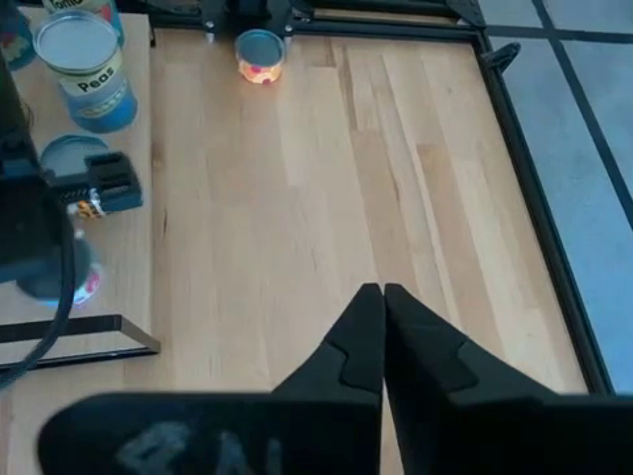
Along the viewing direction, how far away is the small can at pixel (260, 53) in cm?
56.6 centimeters
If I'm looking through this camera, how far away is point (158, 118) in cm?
53.8 centimeters
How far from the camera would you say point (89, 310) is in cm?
40.2 centimeters
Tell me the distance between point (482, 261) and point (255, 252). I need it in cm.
29.1 centimeters
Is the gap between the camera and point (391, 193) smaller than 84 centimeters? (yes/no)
yes
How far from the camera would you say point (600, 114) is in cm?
193.1 centimeters
